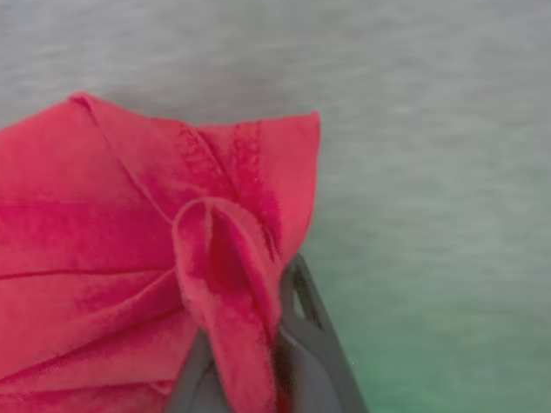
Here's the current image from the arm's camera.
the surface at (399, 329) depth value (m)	0.12
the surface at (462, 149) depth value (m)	0.12
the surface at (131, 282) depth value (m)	0.11
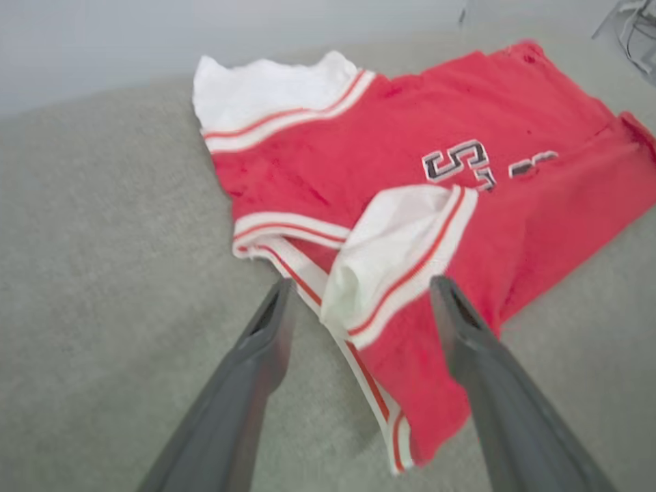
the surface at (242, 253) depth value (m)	0.21
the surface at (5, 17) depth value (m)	0.31
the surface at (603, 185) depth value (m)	0.29
